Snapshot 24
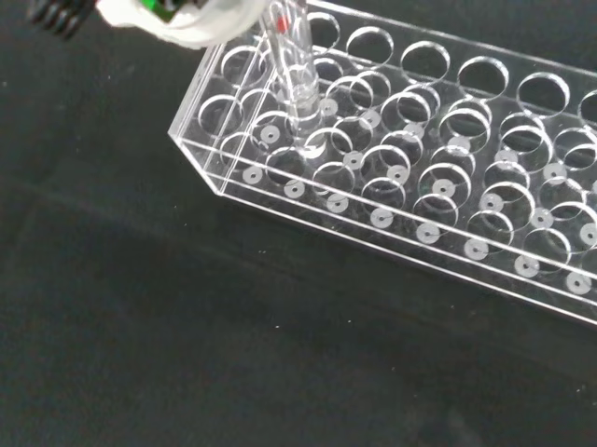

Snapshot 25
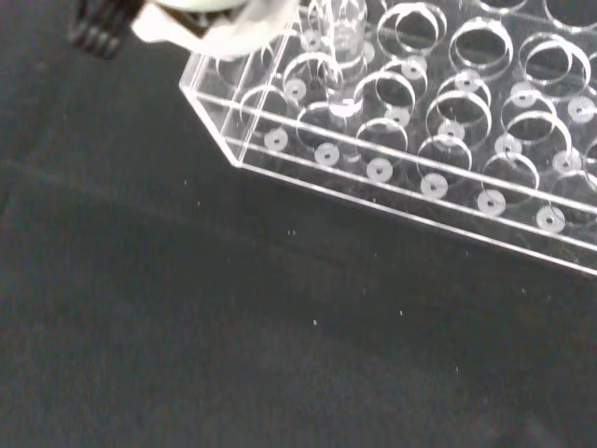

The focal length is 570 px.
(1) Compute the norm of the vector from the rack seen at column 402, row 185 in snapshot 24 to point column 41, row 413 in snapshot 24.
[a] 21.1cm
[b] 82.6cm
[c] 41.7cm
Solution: [a] 21.1cm
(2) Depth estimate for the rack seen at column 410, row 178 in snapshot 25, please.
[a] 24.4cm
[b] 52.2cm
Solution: [a] 24.4cm
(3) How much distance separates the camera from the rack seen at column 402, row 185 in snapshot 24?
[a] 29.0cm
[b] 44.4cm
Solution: [a] 29.0cm
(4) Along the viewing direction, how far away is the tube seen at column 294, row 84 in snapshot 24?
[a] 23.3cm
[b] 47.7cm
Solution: [a] 23.3cm
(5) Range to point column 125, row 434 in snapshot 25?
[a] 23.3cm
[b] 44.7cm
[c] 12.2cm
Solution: [a] 23.3cm
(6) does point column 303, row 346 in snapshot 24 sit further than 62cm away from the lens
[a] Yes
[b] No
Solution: [b] No
